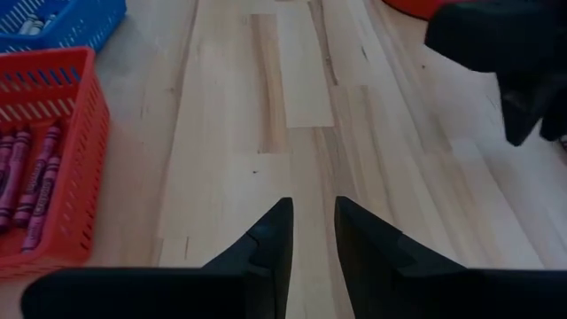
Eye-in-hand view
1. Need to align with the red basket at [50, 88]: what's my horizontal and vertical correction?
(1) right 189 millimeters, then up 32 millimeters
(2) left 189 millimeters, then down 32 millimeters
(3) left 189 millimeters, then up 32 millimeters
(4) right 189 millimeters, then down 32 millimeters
(3)
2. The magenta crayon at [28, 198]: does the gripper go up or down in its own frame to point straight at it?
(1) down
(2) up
(1)
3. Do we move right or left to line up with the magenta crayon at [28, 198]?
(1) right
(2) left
(2)
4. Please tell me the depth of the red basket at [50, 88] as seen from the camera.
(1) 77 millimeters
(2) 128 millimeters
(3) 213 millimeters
(3)
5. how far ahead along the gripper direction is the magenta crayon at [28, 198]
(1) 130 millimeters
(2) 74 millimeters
(2)
